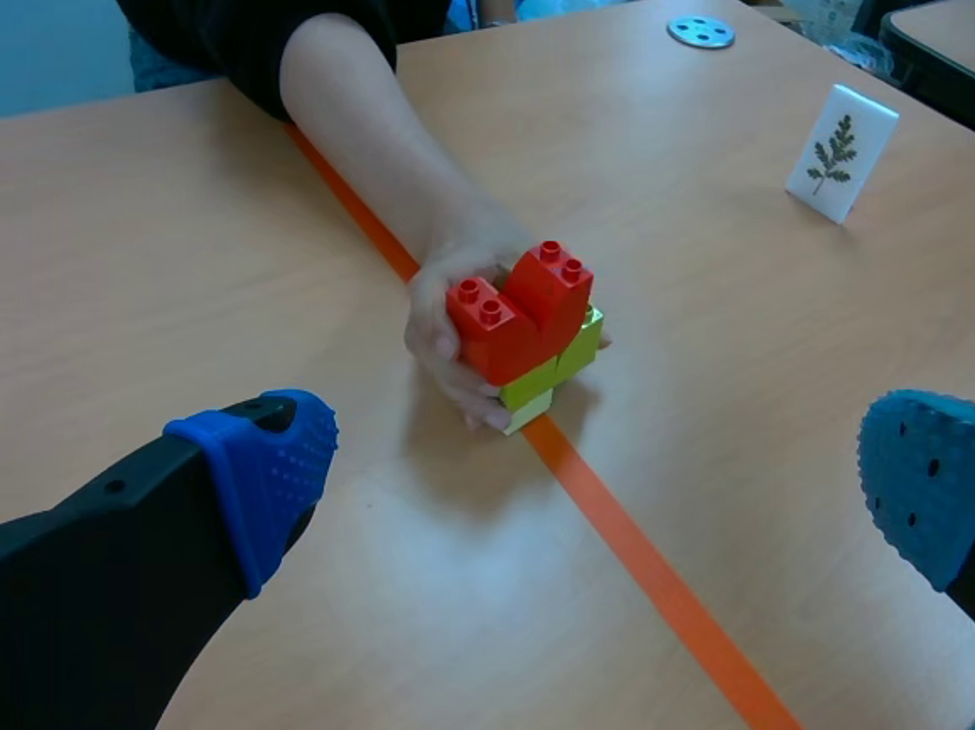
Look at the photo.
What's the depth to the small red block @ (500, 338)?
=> 30.3 centimetres.
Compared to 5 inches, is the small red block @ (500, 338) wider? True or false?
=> False.
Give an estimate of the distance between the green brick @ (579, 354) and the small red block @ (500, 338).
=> 7.6 centimetres.
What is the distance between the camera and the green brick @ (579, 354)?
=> 36.8 centimetres.
